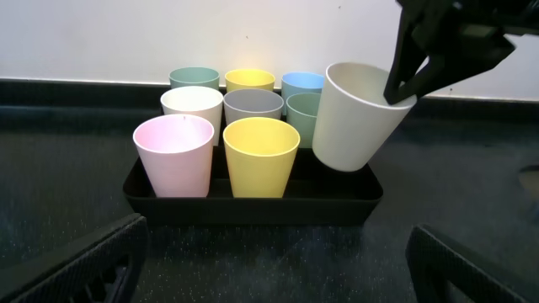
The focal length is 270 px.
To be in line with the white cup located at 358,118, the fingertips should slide 7 cm right.
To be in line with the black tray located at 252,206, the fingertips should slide 2 cm left.
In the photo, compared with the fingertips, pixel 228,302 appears lower.
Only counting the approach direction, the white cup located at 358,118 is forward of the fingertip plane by 14 cm.
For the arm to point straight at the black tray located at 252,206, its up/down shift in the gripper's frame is 9 cm down.
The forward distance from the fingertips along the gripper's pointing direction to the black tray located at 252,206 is 14 cm.
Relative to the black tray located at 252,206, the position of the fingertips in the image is lower.
